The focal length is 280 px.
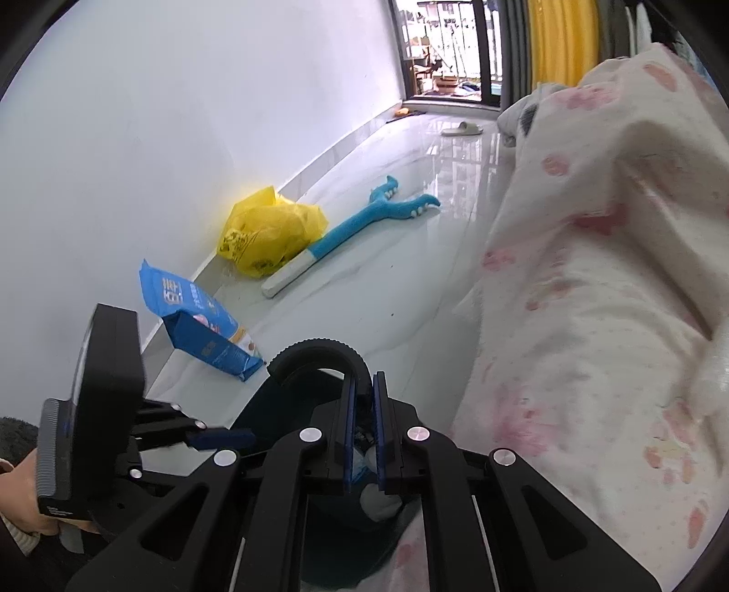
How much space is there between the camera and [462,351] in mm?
587

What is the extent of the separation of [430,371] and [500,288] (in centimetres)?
35.7

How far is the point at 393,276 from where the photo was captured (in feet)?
2.47

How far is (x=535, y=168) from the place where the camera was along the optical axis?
0.17m

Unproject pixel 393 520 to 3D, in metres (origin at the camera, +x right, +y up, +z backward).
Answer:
(0.054, -0.380, -0.390)

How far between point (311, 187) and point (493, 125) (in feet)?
4.00

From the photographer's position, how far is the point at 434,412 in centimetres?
52.3

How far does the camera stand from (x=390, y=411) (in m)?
0.09

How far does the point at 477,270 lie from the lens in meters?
0.71

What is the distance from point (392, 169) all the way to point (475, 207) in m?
0.45

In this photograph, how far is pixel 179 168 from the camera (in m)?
0.62

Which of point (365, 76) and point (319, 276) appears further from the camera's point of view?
point (365, 76)

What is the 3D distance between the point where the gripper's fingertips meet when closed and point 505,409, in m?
0.10

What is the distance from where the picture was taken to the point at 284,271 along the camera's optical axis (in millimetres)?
793

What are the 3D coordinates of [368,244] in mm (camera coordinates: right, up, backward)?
(16, 193, -850)

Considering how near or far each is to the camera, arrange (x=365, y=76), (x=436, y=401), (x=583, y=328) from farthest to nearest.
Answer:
(x=365, y=76)
(x=436, y=401)
(x=583, y=328)

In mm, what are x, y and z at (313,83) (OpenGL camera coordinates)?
(-221, 991, -933)

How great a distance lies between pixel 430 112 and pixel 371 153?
32.02 inches

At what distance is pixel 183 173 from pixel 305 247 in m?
0.46

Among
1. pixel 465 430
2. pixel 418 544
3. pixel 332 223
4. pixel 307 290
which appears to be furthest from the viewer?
pixel 332 223

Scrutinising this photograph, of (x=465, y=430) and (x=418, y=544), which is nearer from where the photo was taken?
(x=418, y=544)

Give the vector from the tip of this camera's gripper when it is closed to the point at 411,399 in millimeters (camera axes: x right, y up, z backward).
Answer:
(97, -154, -421)

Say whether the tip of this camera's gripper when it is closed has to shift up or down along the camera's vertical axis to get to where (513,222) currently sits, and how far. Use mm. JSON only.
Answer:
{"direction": "up", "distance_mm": 108}

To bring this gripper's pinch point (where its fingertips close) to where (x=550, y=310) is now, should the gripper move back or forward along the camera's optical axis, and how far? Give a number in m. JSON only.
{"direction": "forward", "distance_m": 0.038}

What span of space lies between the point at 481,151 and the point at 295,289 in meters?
1.10

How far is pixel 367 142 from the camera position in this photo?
54.64 inches
